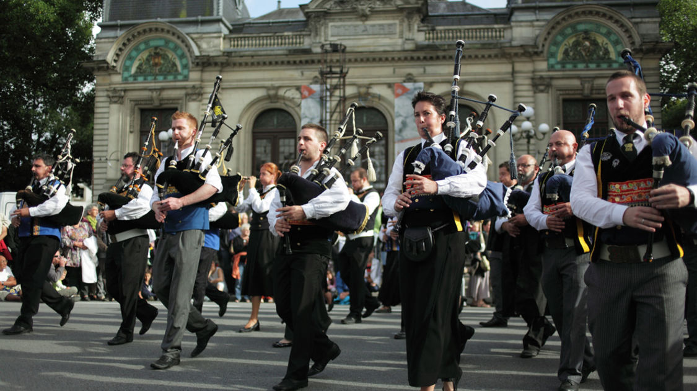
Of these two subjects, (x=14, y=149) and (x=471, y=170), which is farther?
(x=14, y=149)

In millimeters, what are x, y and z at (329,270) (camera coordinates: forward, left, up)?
(16297, 472, -1911)

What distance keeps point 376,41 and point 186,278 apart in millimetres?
22870

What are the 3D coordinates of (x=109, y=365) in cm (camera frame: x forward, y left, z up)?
(611, 227, -162)

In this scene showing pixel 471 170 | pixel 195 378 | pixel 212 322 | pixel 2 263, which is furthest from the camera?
pixel 2 263

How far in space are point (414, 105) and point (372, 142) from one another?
5.08 ft

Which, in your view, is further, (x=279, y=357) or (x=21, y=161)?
(x=21, y=161)

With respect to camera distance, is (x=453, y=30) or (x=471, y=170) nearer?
(x=471, y=170)

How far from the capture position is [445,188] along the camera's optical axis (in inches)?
176

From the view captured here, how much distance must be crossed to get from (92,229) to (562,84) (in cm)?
1944

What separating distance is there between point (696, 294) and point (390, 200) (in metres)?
4.18

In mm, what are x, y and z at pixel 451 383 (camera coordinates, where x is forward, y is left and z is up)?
(4668, -753, -1368)

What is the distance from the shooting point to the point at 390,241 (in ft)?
32.6

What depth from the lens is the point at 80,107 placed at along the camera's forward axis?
117 feet

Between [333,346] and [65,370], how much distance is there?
2490 millimetres

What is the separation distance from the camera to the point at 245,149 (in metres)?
28.8

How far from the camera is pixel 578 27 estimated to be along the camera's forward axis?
86.7 feet

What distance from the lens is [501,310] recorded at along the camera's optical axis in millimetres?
9031

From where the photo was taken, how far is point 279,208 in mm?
5902

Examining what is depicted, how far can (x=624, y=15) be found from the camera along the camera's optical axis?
2583 cm

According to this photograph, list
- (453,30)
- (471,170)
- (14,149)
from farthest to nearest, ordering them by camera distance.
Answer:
(14,149), (453,30), (471,170)

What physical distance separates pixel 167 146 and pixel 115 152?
7.06 metres

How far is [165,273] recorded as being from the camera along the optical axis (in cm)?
632
